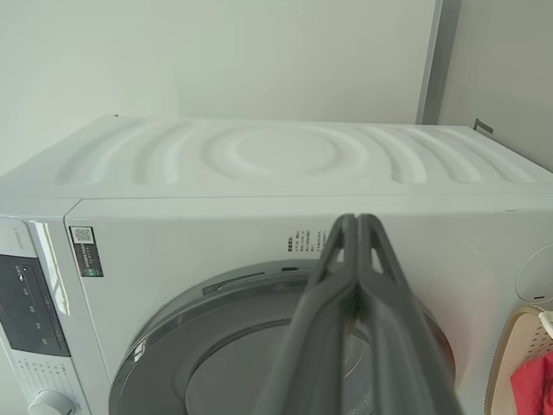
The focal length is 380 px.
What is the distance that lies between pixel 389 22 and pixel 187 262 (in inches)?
28.62

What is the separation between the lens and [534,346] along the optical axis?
17.47 inches

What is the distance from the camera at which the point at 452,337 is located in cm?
47.8

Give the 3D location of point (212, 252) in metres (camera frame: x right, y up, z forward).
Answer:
(-0.071, -0.050, 0.444)

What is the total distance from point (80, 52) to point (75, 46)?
14 millimetres

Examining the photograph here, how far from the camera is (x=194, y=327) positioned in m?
0.44

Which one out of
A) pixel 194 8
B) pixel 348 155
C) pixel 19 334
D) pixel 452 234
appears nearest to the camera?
pixel 452 234

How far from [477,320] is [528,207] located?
0.550ft

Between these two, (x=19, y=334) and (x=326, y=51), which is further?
(x=326, y=51)

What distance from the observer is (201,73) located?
0.91 metres

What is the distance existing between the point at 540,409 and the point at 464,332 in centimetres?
13.8

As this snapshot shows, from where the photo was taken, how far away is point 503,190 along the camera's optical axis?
1.530ft

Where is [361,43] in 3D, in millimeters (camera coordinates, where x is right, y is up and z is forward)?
(198, 386, 869)

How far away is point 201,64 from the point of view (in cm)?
90.0

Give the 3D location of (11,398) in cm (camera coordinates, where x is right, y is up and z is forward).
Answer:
(-75.8, -55.2, 117.5)

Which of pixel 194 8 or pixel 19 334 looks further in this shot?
pixel 194 8

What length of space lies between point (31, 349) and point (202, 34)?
0.68 meters

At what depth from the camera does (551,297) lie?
0.45 meters

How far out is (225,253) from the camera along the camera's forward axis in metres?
0.45

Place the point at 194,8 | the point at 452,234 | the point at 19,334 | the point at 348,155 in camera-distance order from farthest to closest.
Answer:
the point at 194,8 → the point at 348,155 → the point at 19,334 → the point at 452,234

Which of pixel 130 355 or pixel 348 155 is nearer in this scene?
pixel 130 355

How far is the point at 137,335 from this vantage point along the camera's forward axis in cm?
47.2

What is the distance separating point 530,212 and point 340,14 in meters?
0.64
